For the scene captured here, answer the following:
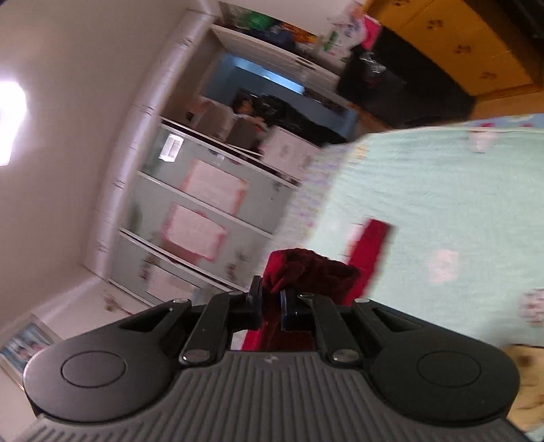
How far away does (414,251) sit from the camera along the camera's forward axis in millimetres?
344

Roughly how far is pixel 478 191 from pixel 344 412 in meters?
0.34

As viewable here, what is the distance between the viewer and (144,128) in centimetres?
221.0

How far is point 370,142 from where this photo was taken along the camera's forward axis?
2.196 feet

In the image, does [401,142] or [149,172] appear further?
[149,172]

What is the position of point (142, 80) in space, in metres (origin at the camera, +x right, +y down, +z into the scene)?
(-1.395, -1.512, 2.079)

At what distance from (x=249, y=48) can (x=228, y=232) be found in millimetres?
1988

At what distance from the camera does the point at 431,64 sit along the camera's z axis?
0.78 m

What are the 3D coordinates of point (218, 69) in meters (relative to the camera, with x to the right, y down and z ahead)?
(-0.721, -1.957, 2.707)

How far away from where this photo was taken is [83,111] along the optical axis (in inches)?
61.70

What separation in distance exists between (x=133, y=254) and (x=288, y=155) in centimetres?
203.1

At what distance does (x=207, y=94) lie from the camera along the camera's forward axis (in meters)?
2.81

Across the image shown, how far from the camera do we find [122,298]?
249.4cm

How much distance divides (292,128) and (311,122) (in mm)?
200

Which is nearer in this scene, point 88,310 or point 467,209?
point 467,209

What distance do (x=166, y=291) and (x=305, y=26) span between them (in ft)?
10.12

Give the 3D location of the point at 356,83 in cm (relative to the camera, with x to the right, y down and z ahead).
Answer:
(50.8, -86.8, 132.5)

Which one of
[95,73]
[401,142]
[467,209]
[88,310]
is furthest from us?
[88,310]

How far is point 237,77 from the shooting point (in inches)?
129.09

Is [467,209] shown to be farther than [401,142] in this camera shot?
No

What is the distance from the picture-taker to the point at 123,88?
6.172 feet

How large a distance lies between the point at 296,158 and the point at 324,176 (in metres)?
1.33

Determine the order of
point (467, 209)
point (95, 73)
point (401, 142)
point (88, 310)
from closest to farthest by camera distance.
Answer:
point (467, 209) < point (401, 142) < point (95, 73) < point (88, 310)
